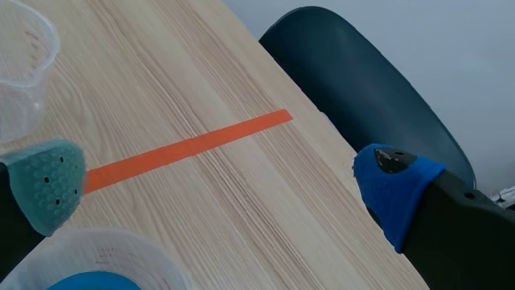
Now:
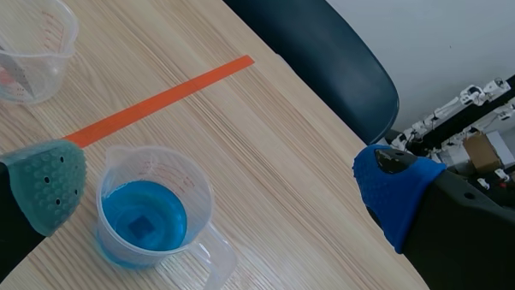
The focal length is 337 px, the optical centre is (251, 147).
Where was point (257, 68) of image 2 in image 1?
[296, 126]
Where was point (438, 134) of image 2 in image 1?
hidden
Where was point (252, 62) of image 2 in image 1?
[290, 118]
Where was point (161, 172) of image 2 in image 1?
[128, 264]
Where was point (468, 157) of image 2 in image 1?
out of view
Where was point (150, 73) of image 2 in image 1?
[161, 120]
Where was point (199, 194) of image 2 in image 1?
out of view
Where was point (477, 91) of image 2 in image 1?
out of view
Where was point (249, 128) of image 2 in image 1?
[276, 201]
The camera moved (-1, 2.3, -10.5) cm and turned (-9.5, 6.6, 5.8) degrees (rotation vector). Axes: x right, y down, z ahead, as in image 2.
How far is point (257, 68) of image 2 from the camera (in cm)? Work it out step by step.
Same point in image 1: (296, 126)
Lens distortion: small
With the camera's turn undone = (296, 126) rotated by (9.5, -6.6, -5.8) degrees = (252, 67)
Disparity in x = 252 − 257 = -5 px, too small to triangulate
Depth ≈ 55.3 cm
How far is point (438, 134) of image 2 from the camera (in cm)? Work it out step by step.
Same point in image 1: hidden, so can't triangulate
Depth ≈ 173.3 cm
